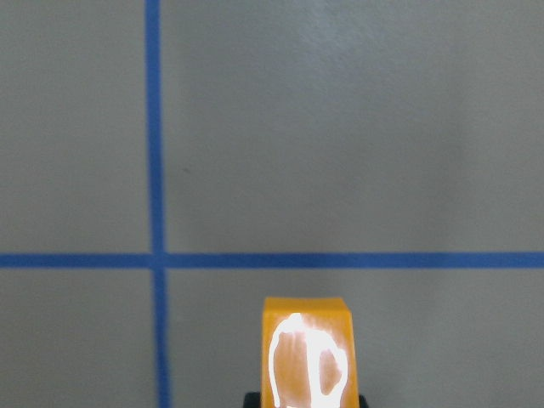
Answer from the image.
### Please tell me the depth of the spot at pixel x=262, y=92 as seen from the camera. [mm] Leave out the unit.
246

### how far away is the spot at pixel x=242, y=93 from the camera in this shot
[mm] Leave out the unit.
247

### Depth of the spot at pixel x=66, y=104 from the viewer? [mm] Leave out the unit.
257

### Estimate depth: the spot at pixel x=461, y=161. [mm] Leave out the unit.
237

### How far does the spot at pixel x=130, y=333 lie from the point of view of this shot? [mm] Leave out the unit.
257

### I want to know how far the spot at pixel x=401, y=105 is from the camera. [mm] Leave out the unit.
239

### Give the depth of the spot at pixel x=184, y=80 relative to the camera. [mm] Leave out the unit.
250

